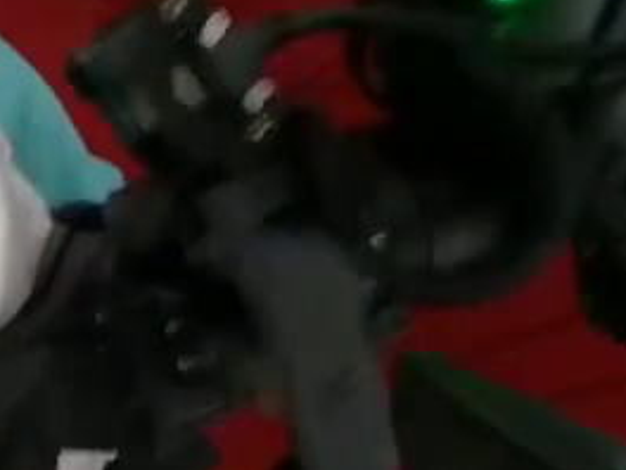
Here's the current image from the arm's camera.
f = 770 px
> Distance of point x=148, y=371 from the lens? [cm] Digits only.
20.9
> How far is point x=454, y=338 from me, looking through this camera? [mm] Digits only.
425
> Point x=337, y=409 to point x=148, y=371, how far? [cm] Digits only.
7.3
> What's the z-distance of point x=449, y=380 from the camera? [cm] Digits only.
9.8
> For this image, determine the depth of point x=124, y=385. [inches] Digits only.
8.2
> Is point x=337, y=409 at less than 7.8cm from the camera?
no
